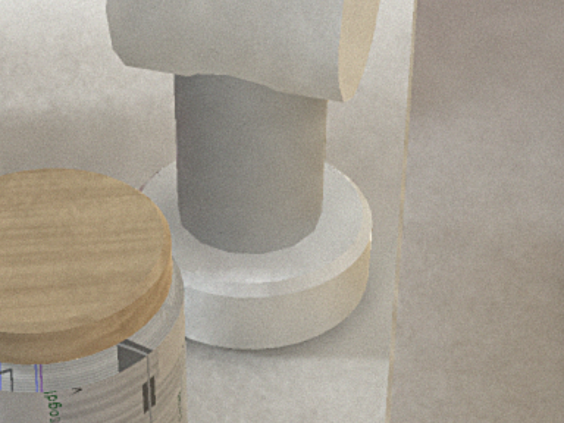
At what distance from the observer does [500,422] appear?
1.72 m

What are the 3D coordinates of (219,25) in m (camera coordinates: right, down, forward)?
(-0.021, -0.063, 0.439)

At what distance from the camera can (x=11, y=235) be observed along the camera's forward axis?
35.7cm

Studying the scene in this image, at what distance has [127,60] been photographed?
47.1cm

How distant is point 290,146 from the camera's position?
0.48 m

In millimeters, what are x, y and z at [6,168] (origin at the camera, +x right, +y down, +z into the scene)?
(-131, -21, 611)

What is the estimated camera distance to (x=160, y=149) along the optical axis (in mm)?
626

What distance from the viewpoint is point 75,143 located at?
2.063 feet

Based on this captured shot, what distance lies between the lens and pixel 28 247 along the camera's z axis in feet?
1.16

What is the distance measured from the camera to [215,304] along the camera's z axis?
0.50 m

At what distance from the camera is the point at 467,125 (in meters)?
2.27
